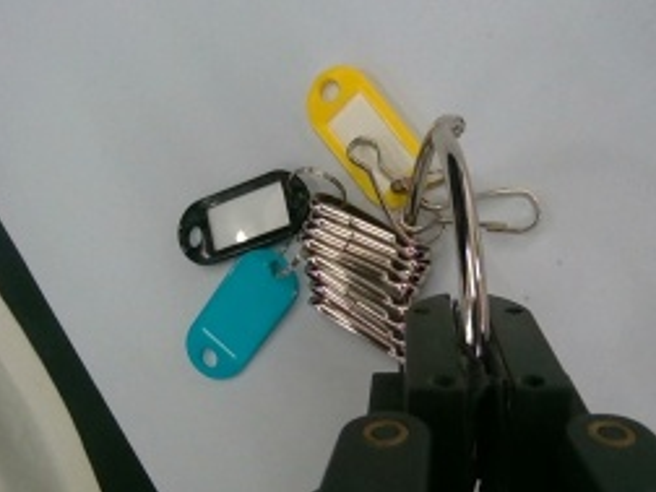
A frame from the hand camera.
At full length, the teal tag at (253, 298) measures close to 46 millimetres.
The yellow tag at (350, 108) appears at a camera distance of 168 millimetres.
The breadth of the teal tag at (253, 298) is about 20 millimetres.
